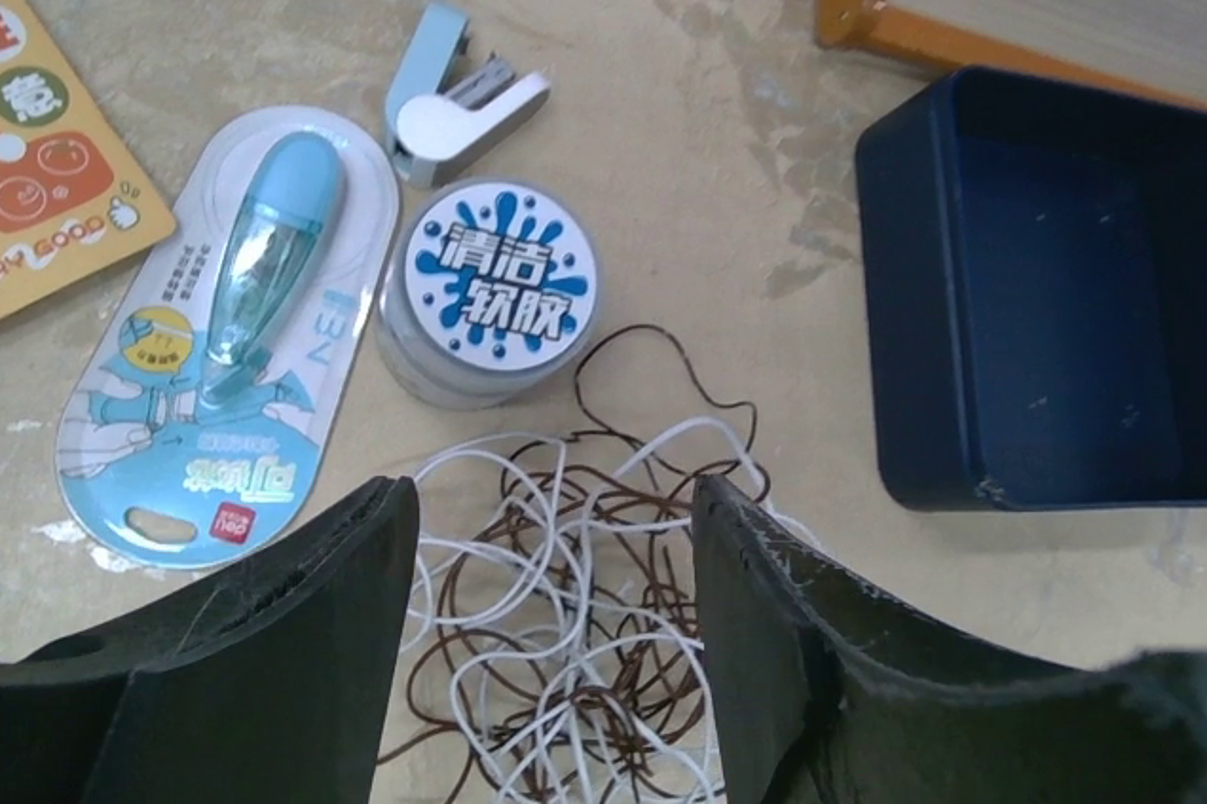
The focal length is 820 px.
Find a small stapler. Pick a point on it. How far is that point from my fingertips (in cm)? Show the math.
Where the fingertips would meet: pixel (551, 494), depth: about 14.8 cm
Small stapler: pixel (450, 122), depth: about 29.3 cm
Ahead = object depth - fingertip depth = 29.3 - 14.8 = 14.5 cm
Right of the fingertips: about -4.4 cm
Down from the fingertips: about -10.9 cm
Distance = sqrt(ahead^2 + right^2 + down^2) = sqrt(14.5^2 + (-4.4)^2 + (-10.9)^2) = 18.7 cm
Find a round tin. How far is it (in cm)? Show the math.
Location: (490, 291)
Edge pixels: (382, 293), (596, 293)
Apparent size = 596 - 382 = 214 px
True size: about 6.4 cm
Depth = focal length * true size / apparent size = 820 * 6.4 / 214 = 24.5 cm
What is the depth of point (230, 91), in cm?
29.7
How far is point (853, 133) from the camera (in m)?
0.39
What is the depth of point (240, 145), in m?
0.29
